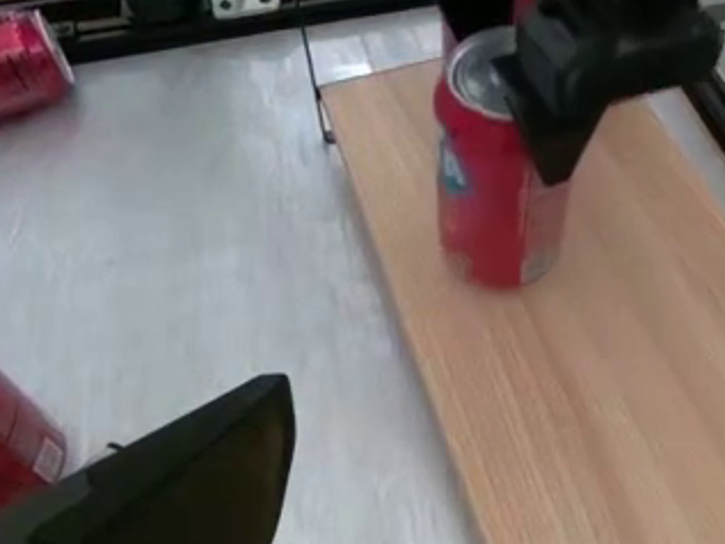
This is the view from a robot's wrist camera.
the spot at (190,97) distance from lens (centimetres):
57.1
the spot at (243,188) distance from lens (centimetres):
51.3
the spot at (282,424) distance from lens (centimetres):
10.1
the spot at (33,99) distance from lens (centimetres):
55.8
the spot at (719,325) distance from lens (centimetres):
36.0
